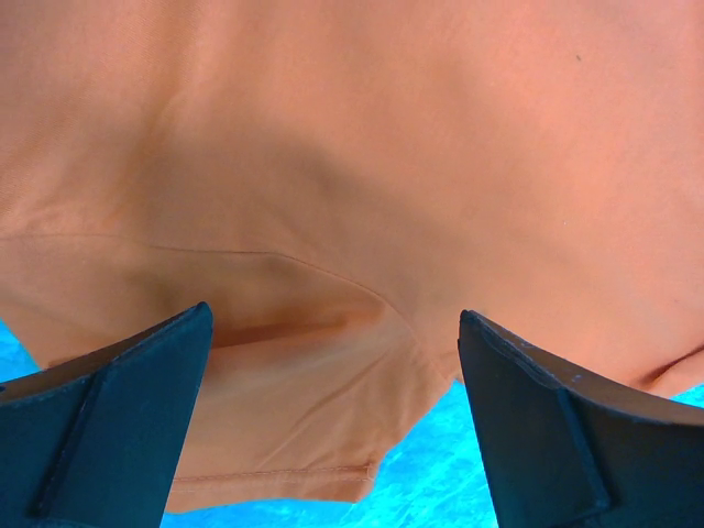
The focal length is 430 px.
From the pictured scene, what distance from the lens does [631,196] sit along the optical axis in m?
0.229

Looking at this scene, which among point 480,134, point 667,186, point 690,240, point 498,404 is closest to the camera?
point 498,404

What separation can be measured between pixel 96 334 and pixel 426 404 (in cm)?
16.1

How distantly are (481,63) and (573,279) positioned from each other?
13.2 centimetres

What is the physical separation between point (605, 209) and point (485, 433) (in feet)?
0.536

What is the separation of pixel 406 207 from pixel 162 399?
0.118 meters

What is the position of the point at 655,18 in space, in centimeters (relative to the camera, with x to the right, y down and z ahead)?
(13.8, -11.3, 19.3)

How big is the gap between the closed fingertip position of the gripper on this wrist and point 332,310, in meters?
0.039

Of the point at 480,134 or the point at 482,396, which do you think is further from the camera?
the point at 480,134

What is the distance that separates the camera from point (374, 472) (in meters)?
0.237

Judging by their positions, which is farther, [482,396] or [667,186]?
[667,186]

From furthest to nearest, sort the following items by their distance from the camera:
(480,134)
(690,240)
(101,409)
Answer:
(690,240) > (480,134) > (101,409)

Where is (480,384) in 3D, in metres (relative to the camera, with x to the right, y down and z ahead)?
(0.037, 0.034, 0.124)

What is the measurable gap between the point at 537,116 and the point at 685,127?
101 mm

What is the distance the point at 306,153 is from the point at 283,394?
4.23 inches

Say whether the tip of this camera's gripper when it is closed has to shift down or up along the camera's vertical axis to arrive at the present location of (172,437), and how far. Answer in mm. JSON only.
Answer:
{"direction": "down", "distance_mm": 30}

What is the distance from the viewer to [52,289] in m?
0.145

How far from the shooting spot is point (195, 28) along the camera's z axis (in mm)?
133

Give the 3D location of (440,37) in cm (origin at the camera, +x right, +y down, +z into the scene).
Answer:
(3.4, -8.7, 16.2)

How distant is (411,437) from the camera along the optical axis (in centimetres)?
23.7

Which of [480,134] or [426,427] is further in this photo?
[426,427]

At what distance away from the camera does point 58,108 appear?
12.8 cm

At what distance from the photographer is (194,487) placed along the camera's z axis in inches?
7.77

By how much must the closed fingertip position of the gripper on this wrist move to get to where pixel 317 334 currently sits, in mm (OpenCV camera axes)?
(-9, 12, 41)

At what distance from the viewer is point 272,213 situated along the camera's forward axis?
0.163 m

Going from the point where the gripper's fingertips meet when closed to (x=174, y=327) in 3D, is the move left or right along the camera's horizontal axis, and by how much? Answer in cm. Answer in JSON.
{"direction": "left", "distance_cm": 4.4}

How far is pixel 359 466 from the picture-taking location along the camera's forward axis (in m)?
0.231
